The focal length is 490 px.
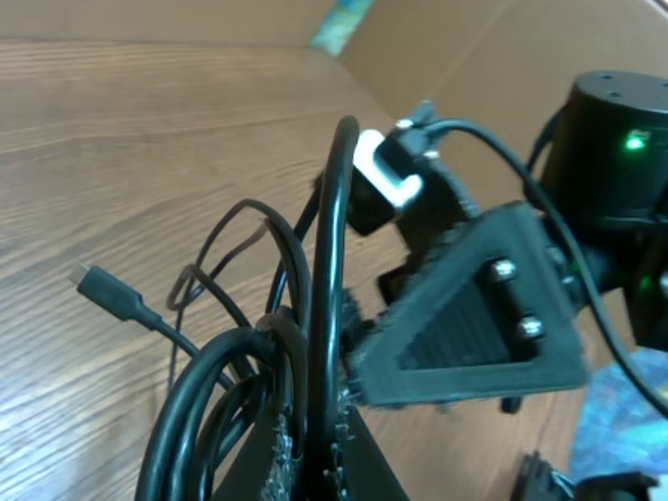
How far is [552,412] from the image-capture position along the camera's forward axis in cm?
69.1

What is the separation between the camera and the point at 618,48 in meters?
0.757

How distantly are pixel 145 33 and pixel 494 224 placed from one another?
0.651 metres

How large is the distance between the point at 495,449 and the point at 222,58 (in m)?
0.676

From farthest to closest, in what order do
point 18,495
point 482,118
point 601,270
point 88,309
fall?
point 482,118, point 88,309, point 18,495, point 601,270

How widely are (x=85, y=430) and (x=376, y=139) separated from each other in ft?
0.960

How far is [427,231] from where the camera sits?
230mm

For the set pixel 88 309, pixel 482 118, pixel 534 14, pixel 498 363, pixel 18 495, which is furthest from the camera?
pixel 482 118

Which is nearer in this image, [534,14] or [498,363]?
[498,363]

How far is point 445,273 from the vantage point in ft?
0.524

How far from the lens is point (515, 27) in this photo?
0.827 metres

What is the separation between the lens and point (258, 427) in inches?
3.07

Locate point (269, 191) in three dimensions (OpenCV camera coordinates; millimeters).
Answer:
(-84, -76, 627)

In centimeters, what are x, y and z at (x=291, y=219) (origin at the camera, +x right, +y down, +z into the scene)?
(-5.4, -3.9, 61.6)

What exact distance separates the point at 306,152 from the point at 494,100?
1.245 ft

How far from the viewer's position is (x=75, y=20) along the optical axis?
56.8 cm

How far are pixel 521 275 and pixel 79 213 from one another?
1.360 ft

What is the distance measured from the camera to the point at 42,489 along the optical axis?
0.306 metres

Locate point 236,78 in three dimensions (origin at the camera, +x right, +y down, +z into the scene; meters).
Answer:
(-0.151, -0.266, 0.746)

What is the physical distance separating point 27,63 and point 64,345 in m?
0.341

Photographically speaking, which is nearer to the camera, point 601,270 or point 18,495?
point 601,270

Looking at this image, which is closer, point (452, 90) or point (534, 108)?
point (534, 108)

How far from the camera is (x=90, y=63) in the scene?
1.893 feet
